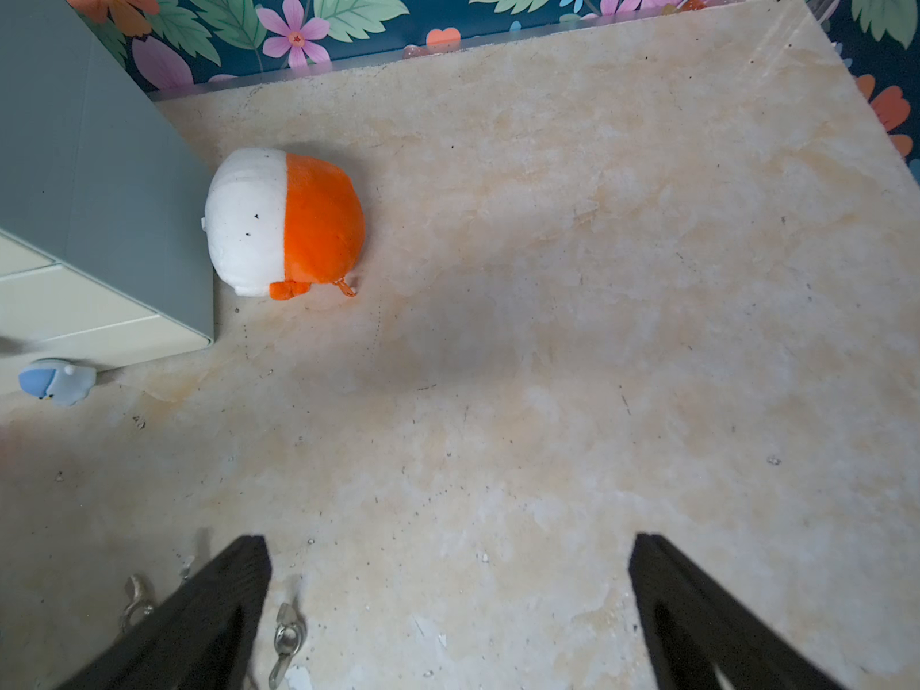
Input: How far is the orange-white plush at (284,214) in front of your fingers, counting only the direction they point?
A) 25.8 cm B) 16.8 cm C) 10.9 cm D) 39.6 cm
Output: B
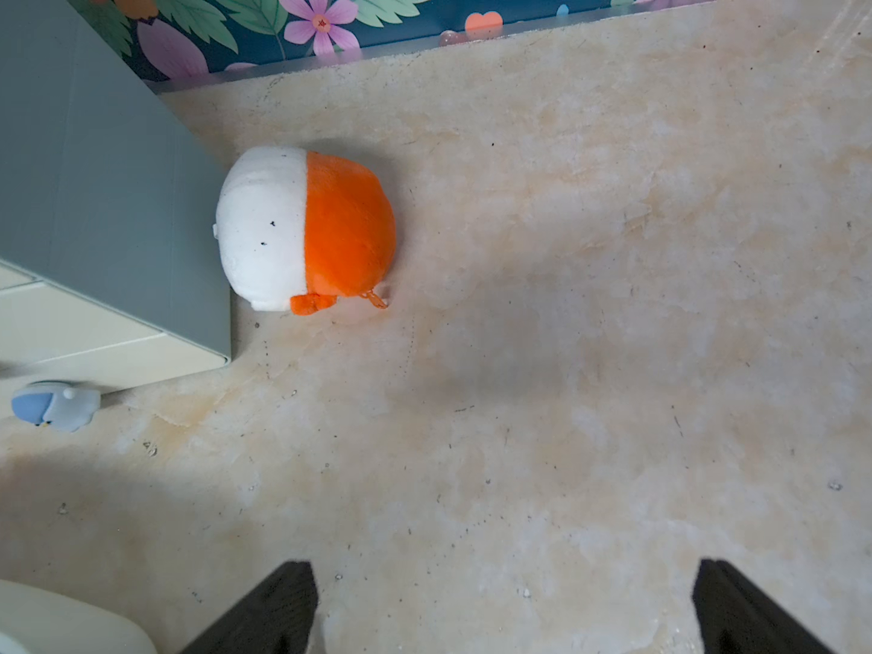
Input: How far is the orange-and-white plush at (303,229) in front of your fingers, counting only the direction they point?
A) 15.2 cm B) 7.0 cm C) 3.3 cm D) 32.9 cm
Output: A
